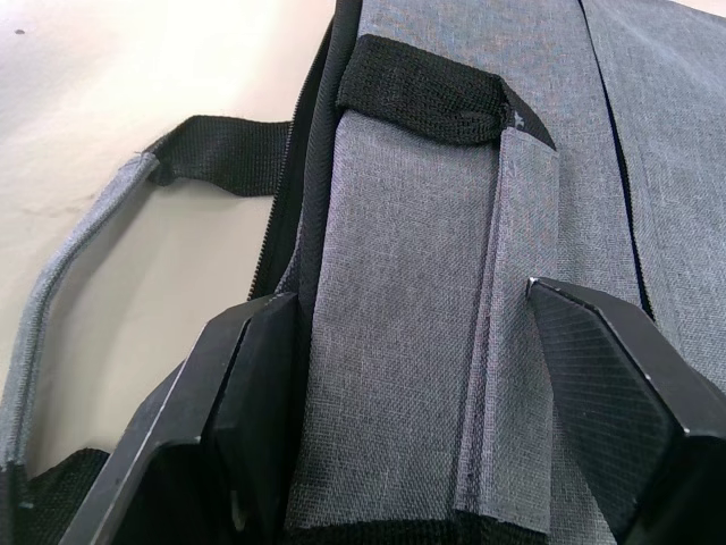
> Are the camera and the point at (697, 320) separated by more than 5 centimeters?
yes
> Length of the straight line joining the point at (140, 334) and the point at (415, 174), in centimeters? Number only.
8.2
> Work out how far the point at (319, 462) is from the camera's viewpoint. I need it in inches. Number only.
3.1
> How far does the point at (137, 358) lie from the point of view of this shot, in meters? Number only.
0.113
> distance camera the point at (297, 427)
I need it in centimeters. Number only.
8.2
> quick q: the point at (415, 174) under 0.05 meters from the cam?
no
